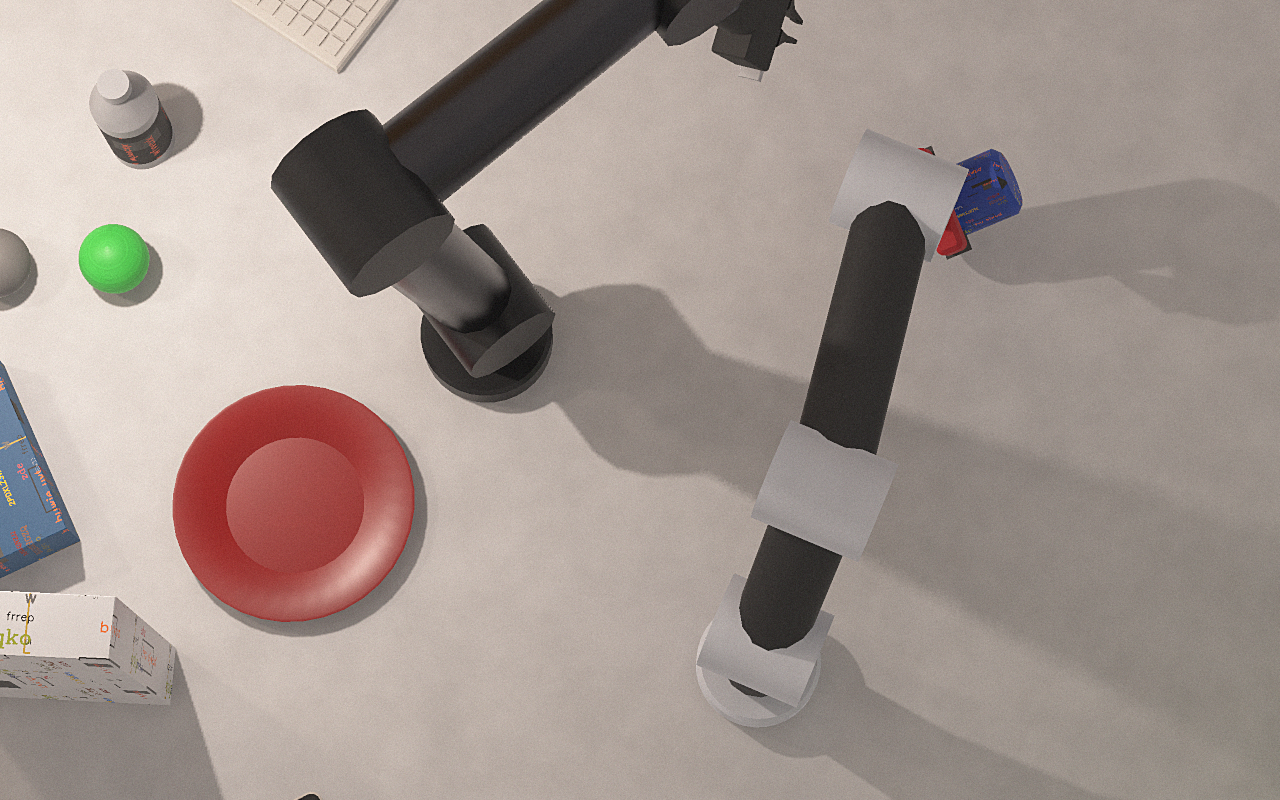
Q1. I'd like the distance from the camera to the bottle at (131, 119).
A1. approx. 2.38 m

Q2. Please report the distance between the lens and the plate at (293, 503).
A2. approx. 2.40 m

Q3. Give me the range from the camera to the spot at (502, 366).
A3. approx. 2.34 m

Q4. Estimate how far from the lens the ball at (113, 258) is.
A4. approx. 2.39 m

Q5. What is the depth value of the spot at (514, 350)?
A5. approx. 2.32 m

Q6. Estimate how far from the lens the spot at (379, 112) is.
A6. approx. 2.50 m

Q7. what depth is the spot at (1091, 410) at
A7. approx. 2.42 m

